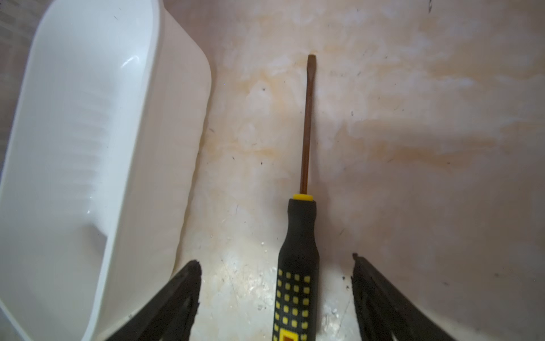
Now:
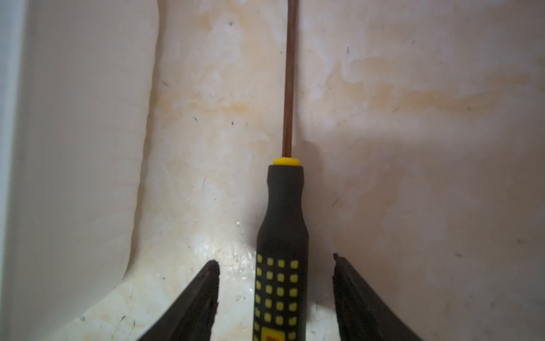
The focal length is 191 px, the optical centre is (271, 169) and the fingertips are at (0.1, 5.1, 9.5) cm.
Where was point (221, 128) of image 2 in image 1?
[252, 166]
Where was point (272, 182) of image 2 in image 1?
[291, 212]
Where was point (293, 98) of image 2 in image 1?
[310, 147]
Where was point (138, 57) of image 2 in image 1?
[196, 114]
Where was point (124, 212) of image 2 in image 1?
[173, 228]
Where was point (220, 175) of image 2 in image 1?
[250, 203]
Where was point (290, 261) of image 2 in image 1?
[304, 276]
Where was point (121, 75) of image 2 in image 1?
[184, 128]
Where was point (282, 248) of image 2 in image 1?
[298, 264]
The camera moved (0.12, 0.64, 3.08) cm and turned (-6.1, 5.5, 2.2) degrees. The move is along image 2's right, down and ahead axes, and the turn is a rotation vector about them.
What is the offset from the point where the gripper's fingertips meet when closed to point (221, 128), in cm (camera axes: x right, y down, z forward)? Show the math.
Same point in image 1: (252, 166)
Lens distortion: small
Corrected for the turn = (252, 166) rotated by (6.1, -5.5, -2.2) degrees = (233, 146)
Disparity in y = 146 - 128 = 18 px
Pixels from centre = 146 - 169 = -23 px
Depth = (focal length × move down - pixels from centre × move ahead) / disparity = (191 × 0.64 - (-23) × 3.08) / 18 = (122.24 - (-70.84)) / 18 = 193.08 / 18 = 10.7 cm
Right of the camera ≈ -2.8 cm
Down from the camera ≈ -2.1 cm
From the fingertips = (right, down, depth) - fingertips = (-2.8, -2.1, 10.7) - (0.1, 5.1, 9.5) = (-2.9, -7.2, 1.2) cm
Between the fingers? no
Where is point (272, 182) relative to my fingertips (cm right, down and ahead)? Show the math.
Same point in image 1: (291, 212)
Lens distortion: small
Corrected for the turn = (291, 212) rotated by (6.1, -5.5, -2.2) degrees = (274, 190)
Disparity in y = 190 - 182 = 8 px, too small to triangulate
Depth by eye ≈ 9.0 cm
Right of the camera = (x - centre x) × depth / focal length = (272 - 271) × 9.0 / 191 = 0.0 cm
Down from the camera = (y - centre y) × depth / focal length = (182 - 169) × 9.0 / 191 = 0.6 cm
From the fingertips = (right, down, depth) - fingertips = (0.0, 0.6, 9.0) - (0.1, 5.1, 9.5) = (-0.1, -4.5, -0.5) cm
Between the fingers? no
